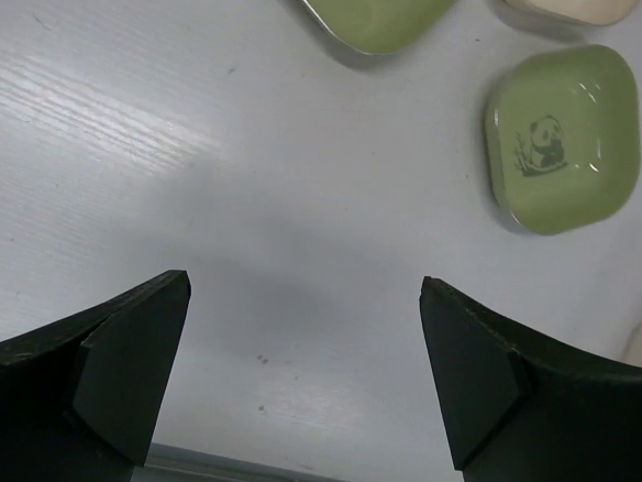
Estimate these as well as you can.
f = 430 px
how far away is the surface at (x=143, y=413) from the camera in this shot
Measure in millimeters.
approximately 116 mm

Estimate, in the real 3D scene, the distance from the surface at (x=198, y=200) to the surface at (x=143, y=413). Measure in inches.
approximately 8.0 in

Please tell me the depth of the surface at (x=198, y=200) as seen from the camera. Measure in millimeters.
approximately 300 mm

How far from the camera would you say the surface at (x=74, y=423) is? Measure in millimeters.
approximately 84 mm

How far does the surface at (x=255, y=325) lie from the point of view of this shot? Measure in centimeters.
approximately 32.5 cm

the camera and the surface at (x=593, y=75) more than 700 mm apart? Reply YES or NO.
NO

